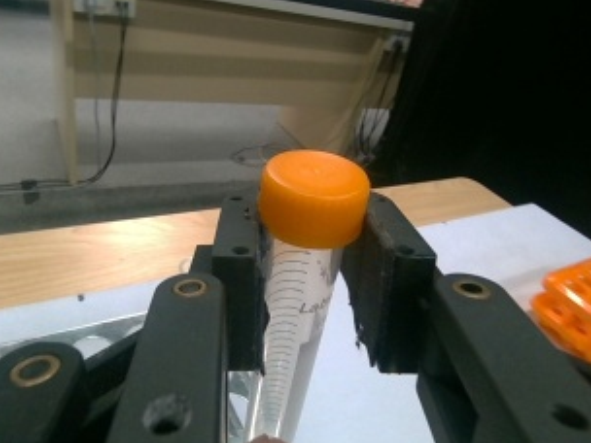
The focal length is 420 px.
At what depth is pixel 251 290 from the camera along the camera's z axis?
0.079m

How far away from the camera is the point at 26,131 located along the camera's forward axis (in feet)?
5.488

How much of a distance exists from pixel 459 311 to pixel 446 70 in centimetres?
148.0

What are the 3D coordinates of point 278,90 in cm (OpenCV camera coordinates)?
(-6.8, -52.0, 166.8)

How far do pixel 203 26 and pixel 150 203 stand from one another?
0.637 m

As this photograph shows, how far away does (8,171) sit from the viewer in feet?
4.714

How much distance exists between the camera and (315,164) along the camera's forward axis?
9.9 cm

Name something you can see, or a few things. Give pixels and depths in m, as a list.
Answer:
- orange cap (312,195): 0.087 m

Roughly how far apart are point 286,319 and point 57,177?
64.92 inches

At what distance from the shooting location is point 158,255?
1.212 ft

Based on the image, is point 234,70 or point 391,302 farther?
point 234,70

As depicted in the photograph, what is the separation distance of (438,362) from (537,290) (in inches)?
17.05

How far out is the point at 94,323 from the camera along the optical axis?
0.270 meters

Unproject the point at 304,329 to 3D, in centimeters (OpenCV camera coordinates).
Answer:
(0.2, 2.6, 10.2)

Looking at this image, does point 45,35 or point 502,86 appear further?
point 45,35

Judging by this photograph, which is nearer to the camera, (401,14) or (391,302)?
(391,302)

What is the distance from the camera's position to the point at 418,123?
1.482 meters

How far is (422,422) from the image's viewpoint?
11.21 inches
